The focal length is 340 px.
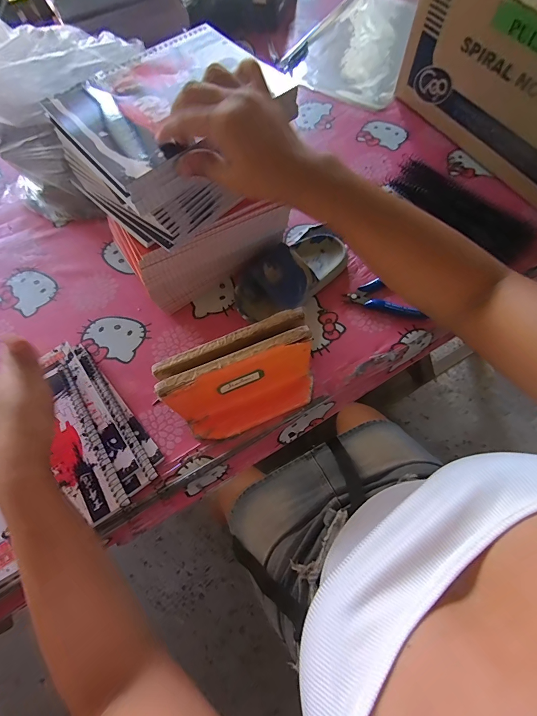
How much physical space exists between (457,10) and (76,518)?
2.613 ft

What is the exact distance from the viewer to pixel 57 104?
33.2 cm

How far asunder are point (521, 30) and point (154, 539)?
141.6 cm

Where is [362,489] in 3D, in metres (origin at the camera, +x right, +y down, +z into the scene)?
(0.135, 0.190, 0.479)

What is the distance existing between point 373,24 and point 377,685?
42.06 inches

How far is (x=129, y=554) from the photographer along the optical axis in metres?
1.102

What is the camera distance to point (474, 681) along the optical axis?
0.483ft

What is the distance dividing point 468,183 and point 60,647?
0.740m

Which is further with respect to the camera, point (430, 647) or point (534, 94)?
point (534, 94)

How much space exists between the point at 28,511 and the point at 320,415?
32.6 centimetres

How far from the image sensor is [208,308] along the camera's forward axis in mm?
477

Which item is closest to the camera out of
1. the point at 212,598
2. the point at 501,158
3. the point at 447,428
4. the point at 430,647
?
the point at 430,647

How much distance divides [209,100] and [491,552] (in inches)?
14.22

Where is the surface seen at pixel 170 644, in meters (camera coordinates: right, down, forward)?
(-0.290, 0.855, 0.993)

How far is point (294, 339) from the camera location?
326 mm

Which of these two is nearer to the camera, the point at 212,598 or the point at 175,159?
the point at 175,159

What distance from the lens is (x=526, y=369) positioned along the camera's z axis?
26.2 cm

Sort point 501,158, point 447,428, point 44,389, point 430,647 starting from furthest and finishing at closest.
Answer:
1. point 447,428
2. point 501,158
3. point 44,389
4. point 430,647

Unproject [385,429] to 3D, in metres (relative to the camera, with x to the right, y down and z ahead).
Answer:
(0.230, 0.141, 0.654)

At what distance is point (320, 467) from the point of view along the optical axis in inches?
24.03

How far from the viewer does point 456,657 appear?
16.0 centimetres

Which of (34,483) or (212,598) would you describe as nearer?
(34,483)

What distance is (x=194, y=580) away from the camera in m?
1.079
